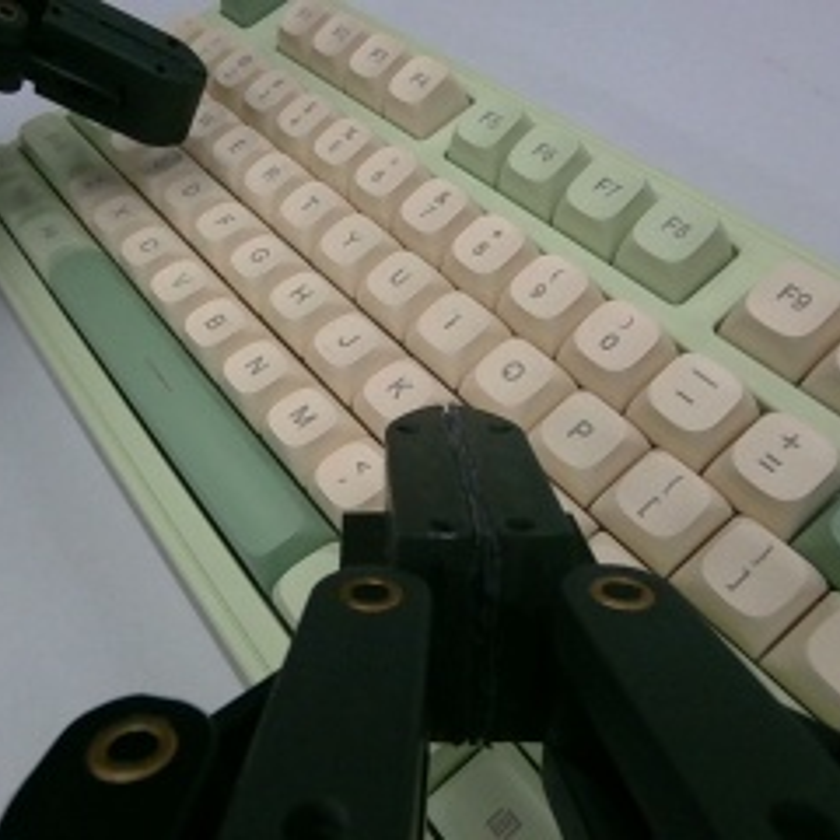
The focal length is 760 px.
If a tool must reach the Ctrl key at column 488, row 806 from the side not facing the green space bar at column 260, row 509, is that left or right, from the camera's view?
Right.
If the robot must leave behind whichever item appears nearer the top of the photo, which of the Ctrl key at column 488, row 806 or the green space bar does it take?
The Ctrl key.
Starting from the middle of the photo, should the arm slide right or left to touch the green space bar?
Left.
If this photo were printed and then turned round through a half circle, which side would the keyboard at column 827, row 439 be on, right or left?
Left.
